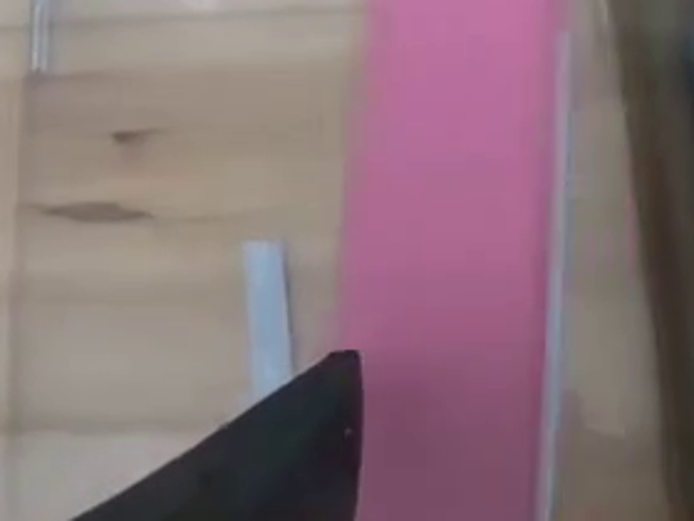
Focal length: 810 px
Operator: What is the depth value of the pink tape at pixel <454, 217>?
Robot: 12.2 cm, roughly.
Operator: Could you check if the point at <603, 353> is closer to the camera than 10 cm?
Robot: No.
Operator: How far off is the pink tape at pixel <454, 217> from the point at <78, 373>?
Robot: Roughly 11.2 cm in a straight line.
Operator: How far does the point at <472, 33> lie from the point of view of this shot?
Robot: Approximately 12.8 cm.
